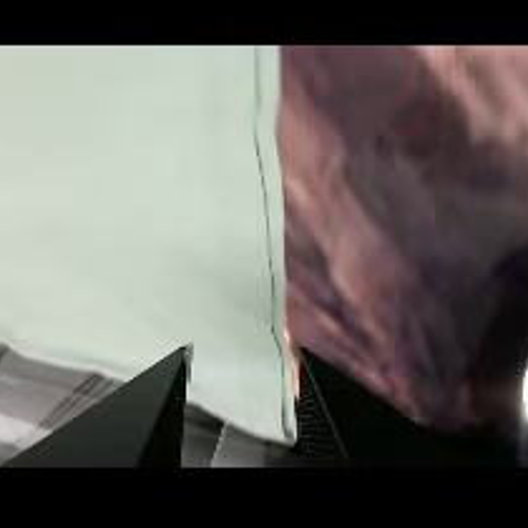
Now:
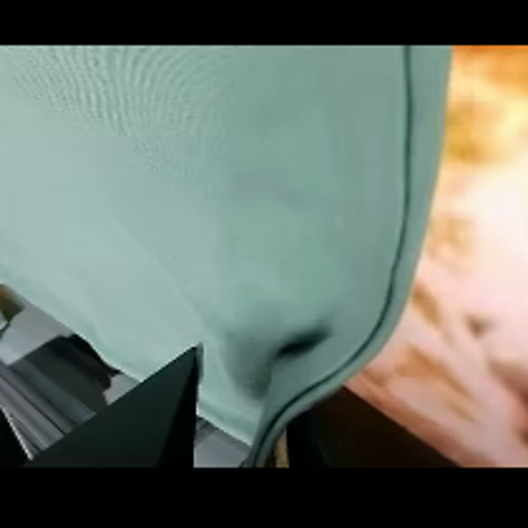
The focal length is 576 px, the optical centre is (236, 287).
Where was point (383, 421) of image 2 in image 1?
on the gripper
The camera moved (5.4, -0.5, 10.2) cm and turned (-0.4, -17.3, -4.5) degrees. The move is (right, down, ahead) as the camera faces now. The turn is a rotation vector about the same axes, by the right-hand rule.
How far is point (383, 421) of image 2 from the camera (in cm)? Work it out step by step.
In image 1: it moves with the camera, so can't triangulate
Depth by eye ≈ 16.2 cm
